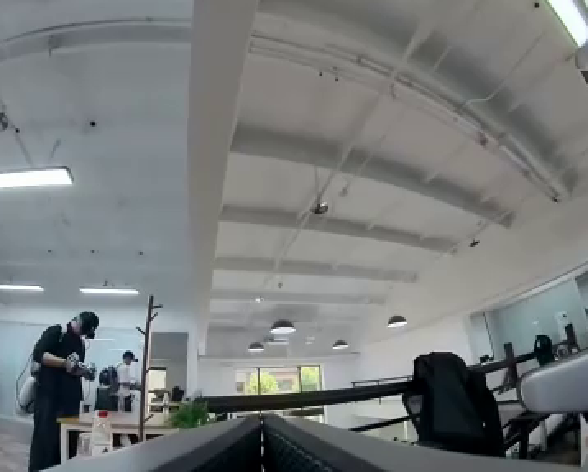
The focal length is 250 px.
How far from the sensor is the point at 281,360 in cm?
616.2

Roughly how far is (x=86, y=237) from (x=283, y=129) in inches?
162.41

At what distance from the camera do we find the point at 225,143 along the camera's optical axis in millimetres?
1239

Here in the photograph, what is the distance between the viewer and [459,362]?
1.356 metres

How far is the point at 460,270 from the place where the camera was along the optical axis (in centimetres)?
605.6

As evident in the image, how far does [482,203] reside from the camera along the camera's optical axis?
14.903ft

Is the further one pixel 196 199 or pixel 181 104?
pixel 181 104

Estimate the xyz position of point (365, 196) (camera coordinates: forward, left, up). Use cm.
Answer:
(430.7, -120.6, 68.6)

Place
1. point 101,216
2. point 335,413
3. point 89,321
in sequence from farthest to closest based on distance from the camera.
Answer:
point 335,413, point 101,216, point 89,321

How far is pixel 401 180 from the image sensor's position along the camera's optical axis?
3.740 meters

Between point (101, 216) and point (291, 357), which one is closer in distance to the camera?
point (101, 216)

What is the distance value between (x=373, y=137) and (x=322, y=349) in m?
5.532

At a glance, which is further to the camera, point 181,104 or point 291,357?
point 291,357

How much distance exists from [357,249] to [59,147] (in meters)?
5.629

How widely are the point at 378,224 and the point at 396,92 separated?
2.922m

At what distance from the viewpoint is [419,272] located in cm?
698.3

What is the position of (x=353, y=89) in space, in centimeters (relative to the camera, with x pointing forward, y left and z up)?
(263.7, -65.8, 159.1)

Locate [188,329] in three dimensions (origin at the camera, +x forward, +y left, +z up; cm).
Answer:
(548.3, 263.0, -225.9)

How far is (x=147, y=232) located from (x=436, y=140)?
4884 millimetres

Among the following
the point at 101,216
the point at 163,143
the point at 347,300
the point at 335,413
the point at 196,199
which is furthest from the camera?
the point at 347,300

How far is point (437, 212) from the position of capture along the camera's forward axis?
4.834 metres

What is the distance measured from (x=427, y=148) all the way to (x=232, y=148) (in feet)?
8.639

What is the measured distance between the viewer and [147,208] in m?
3.719
